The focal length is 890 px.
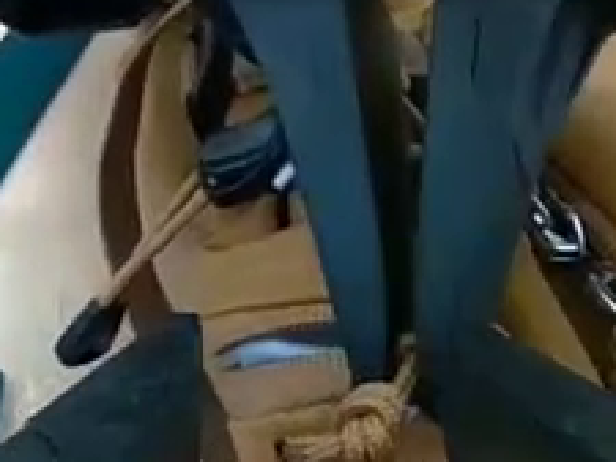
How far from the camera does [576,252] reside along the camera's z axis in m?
0.166

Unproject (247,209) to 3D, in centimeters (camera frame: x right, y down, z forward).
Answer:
(-1.0, -0.4, 14.5)

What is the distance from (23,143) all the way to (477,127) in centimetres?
18.1

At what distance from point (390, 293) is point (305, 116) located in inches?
1.04

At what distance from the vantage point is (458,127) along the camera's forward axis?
0.116 metres

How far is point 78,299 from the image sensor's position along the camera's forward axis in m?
0.233

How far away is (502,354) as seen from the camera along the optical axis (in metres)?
0.094

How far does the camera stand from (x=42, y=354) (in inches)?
8.63

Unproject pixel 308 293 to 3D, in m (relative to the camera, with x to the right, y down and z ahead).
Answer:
(0.000, 0.009, 0.132)

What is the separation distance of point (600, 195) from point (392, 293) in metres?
0.084

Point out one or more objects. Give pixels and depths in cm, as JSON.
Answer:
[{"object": "zipper", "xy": [592, 274], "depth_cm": 16.5}]

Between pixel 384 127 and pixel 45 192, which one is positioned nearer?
pixel 384 127

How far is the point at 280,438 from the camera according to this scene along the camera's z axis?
0.123 metres

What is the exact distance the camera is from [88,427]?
0.239ft

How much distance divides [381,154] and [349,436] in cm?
3.8

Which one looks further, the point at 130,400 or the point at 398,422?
the point at 398,422

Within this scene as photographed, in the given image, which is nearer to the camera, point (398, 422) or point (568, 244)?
point (398, 422)

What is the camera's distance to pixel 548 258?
16.3 centimetres
